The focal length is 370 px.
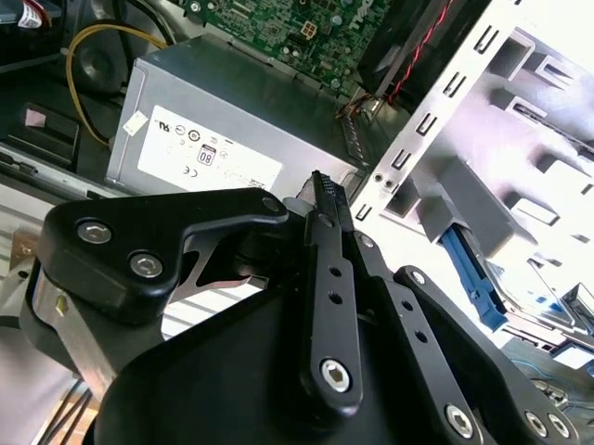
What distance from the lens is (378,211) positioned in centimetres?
21.4

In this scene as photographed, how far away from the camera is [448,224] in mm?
362

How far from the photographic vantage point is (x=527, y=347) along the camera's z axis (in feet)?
5.536

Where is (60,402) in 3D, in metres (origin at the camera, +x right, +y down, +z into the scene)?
(-0.270, 0.209, 0.417)

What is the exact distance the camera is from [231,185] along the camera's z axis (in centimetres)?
22.3

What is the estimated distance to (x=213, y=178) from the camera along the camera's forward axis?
0.221m

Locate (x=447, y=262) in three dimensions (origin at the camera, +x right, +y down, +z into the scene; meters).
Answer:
(0.184, 0.051, 0.444)

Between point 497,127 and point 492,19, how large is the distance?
0.713 feet

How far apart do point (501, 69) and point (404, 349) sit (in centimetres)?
30.5

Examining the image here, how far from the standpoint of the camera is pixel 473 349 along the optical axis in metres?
0.092

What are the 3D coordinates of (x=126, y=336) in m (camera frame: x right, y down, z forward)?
(-0.032, 0.022, 0.070)

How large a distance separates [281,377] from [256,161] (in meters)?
0.161

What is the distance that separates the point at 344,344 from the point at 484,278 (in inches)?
10.79

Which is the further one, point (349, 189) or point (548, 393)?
point (548, 393)

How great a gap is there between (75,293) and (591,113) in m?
0.429

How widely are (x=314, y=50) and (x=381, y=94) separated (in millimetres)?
146

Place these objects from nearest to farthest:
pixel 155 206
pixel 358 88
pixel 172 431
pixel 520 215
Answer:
pixel 172 431 → pixel 155 206 → pixel 358 88 → pixel 520 215

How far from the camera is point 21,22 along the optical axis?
25.2 cm

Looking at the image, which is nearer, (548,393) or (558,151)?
(558,151)

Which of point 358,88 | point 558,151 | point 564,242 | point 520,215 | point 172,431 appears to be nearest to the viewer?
point 172,431

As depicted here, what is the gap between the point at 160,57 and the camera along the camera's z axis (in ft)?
0.667

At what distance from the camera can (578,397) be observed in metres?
1.848
